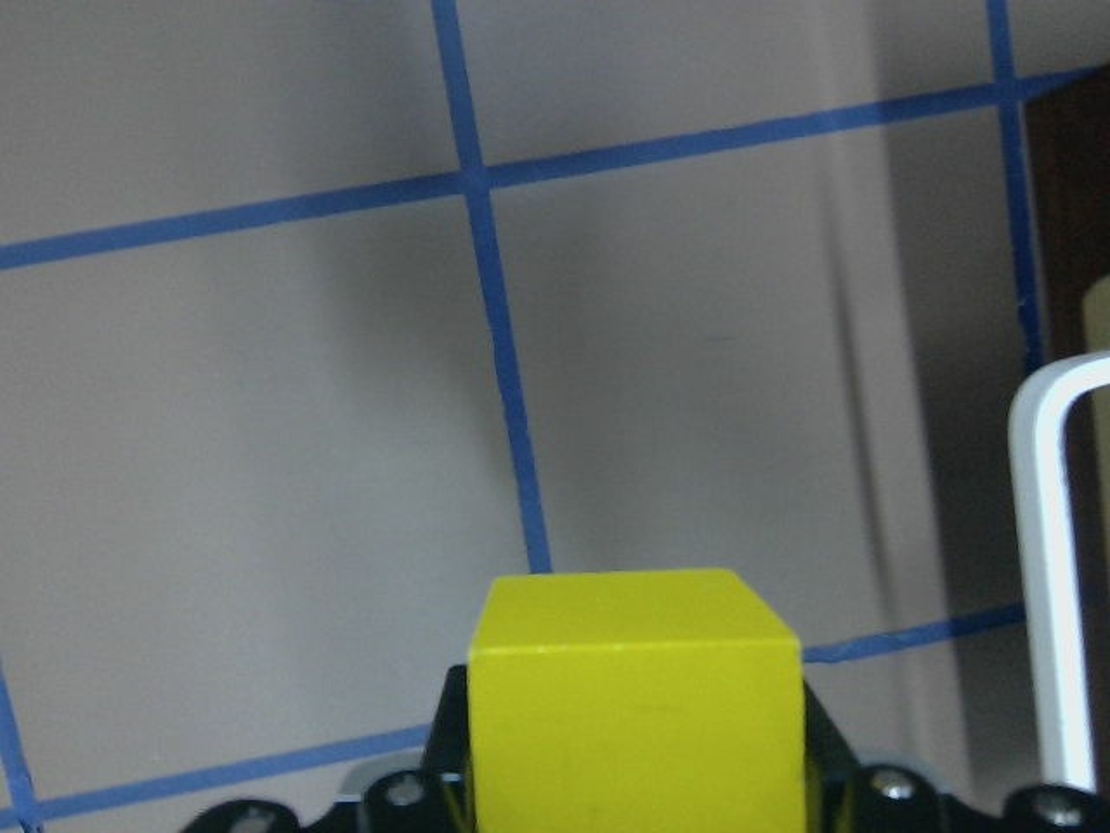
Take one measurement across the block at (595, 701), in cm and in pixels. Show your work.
True span ≈ 5.1 cm
Endpoints: (470, 701), (802, 701)
Apparent span = 802 - 470 = 332 px
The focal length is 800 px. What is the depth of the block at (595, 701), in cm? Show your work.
Distance from the camera = focal length × true span / apparent span = 800 × 5.1 / 332 = 12.3 cm
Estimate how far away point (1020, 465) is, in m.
0.22
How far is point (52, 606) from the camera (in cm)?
34.3
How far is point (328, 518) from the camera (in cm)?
35.0
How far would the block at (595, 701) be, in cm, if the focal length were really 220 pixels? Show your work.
Distance from the camera = focal length × true span / apparent span = 220 × 5.1 / 332 = 3.4 cm
